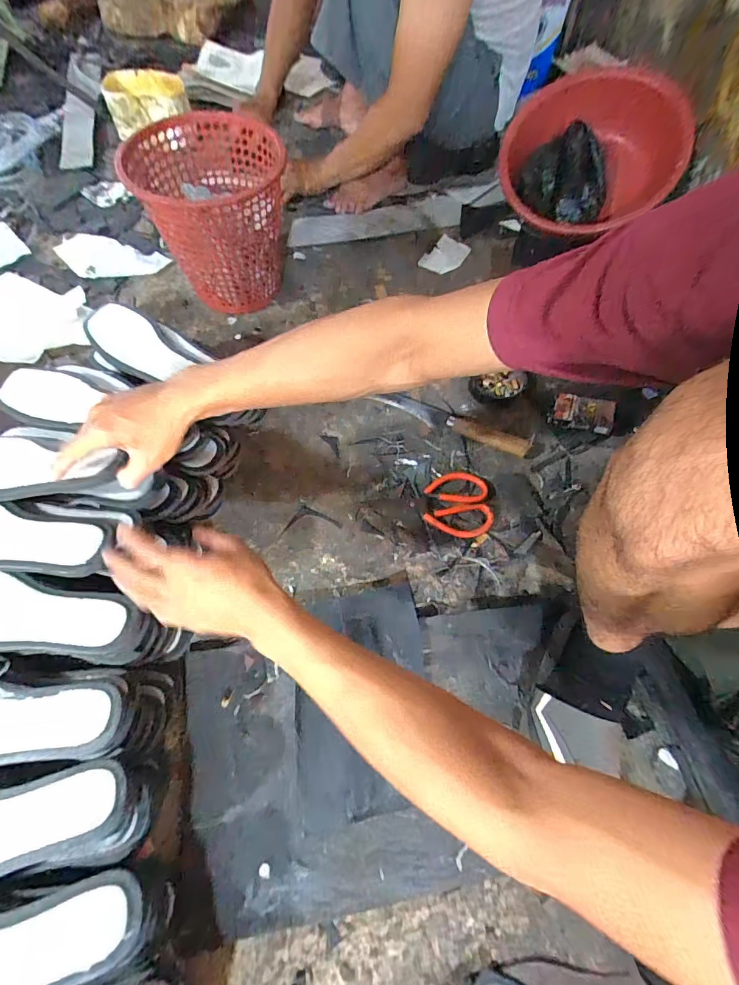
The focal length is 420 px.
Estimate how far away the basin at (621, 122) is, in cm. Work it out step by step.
Edge pixels: (499, 153), (693, 153)
Physical span ≈ 40.9 cm
Apparent span = 693 − 499 = 194 px
Distance = focal length × physical span / apparent span = 420 × 40.9 / 194 = 88.5 cm
